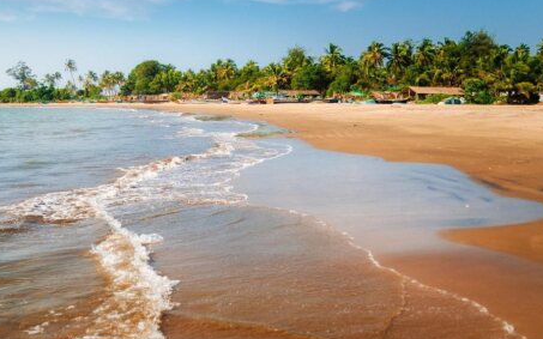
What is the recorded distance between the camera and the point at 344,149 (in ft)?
62.6

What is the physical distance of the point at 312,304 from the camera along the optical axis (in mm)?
4655

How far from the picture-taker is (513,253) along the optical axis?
6.27m

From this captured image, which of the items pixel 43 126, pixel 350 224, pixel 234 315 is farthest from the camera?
pixel 43 126

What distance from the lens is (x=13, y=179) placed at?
12.8m

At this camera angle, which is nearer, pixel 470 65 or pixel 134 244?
pixel 134 244

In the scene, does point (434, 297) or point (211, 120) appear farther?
point (211, 120)

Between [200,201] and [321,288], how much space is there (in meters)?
4.91

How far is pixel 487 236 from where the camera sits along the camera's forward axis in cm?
703

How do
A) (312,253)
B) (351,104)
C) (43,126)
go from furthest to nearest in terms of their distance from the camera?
(351,104) > (43,126) > (312,253)

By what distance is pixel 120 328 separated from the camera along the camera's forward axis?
4.13 meters

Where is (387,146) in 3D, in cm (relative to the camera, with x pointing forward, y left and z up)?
(1934, -425, 84)

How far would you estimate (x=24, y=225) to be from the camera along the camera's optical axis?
7.74 meters

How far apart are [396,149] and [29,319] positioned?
15656 mm

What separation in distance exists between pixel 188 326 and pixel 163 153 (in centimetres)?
1567

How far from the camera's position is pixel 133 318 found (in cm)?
433

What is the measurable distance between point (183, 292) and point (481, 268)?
317 cm

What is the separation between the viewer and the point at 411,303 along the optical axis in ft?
15.3

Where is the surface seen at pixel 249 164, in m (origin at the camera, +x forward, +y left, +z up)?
(15.25, 0.65, 0.14)

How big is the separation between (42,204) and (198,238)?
13.5 ft

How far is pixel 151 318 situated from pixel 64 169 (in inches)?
459

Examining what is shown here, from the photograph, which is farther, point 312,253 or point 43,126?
point 43,126

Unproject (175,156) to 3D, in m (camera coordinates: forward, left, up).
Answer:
(18.33, 3.46, 0.47)
